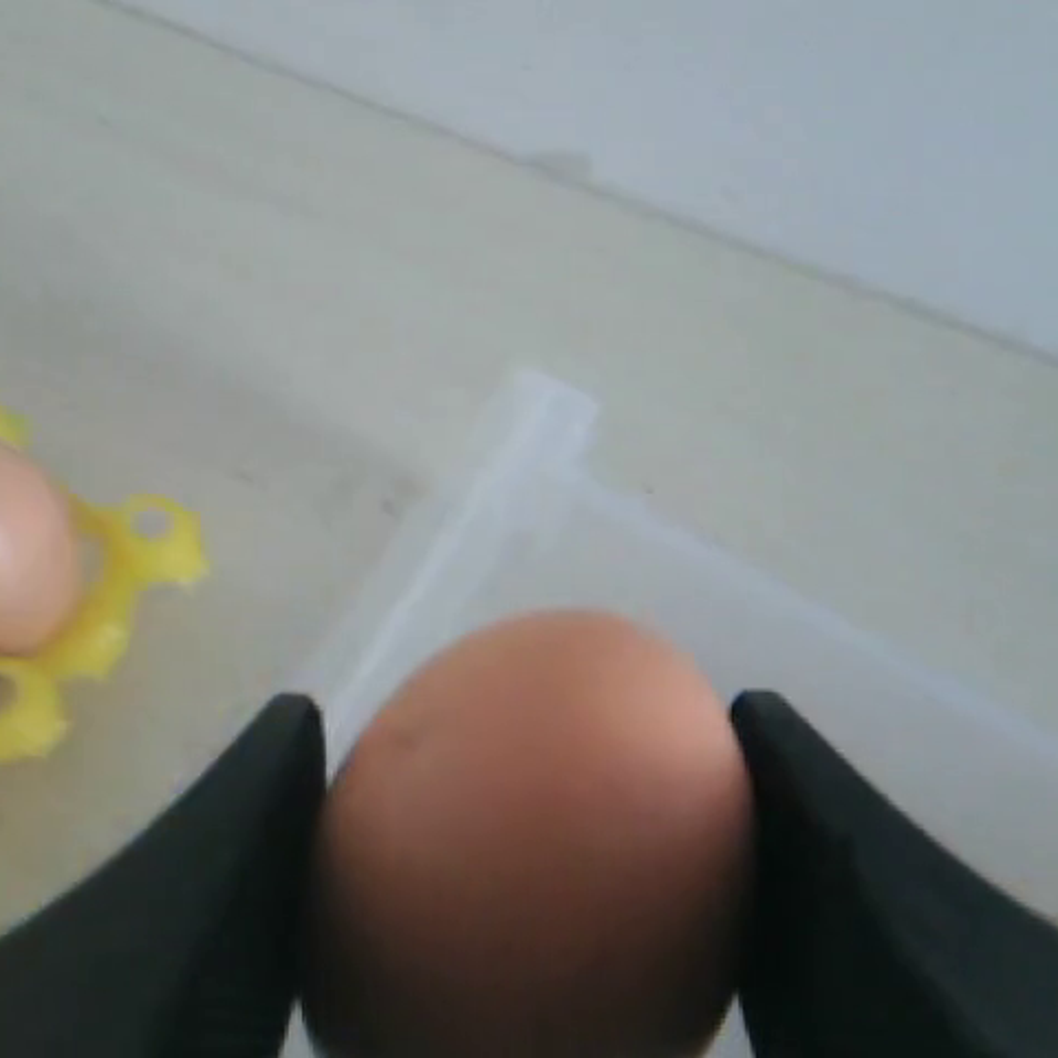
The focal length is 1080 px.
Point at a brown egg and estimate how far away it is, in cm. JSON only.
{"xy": [532, 876], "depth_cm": 8.8}
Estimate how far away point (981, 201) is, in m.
0.334
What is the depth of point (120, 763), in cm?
25.4
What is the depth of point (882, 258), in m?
0.367
